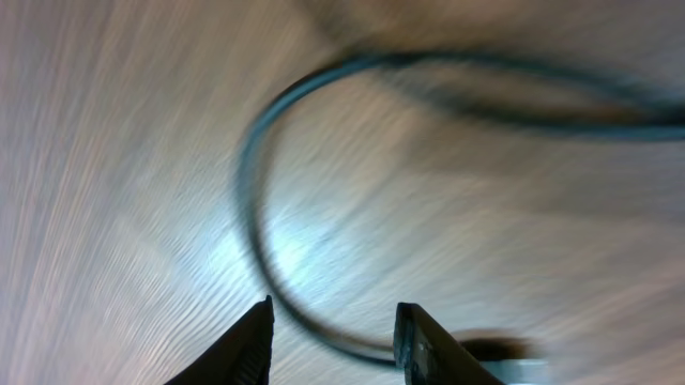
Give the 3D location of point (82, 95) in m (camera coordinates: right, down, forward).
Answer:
(-0.135, -0.051, 0.182)

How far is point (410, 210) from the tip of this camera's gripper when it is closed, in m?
0.056

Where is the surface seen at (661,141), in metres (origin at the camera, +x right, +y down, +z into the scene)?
(0.094, -0.014, 0.100)

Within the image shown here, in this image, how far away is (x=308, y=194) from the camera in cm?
14.9

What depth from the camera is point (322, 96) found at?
133 millimetres

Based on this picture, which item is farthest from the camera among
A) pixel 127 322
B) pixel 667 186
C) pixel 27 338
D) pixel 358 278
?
pixel 27 338

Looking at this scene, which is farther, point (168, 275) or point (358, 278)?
point (168, 275)

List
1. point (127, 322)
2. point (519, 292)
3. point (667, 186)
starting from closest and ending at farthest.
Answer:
point (667, 186), point (519, 292), point (127, 322)

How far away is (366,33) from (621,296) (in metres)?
0.125

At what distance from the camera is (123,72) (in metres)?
0.166

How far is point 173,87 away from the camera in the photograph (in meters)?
0.158

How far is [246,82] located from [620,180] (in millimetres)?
137

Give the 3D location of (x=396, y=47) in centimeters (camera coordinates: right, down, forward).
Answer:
(2.0, -4.9, 11.8)

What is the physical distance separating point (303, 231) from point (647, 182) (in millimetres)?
123

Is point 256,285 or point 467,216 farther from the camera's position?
point 256,285

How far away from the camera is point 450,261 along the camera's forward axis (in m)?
0.135

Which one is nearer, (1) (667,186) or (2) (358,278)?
(1) (667,186)

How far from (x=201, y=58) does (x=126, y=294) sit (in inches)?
6.43

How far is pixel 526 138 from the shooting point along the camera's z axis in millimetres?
112

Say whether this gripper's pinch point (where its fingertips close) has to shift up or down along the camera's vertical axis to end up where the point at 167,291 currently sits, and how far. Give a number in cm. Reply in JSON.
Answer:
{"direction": "down", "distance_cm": 2.5}

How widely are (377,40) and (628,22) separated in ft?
0.234

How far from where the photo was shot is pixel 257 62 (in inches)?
5.47

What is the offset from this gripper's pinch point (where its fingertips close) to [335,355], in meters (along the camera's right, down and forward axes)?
(-0.002, 0.047, 0.077)

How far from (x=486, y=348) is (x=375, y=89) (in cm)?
11.2

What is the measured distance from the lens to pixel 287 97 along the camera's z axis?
0.454ft

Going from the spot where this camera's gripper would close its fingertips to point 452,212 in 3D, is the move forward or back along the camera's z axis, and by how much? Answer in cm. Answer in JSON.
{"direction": "forward", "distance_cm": 3.4}

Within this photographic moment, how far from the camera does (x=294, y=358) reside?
0.599 feet
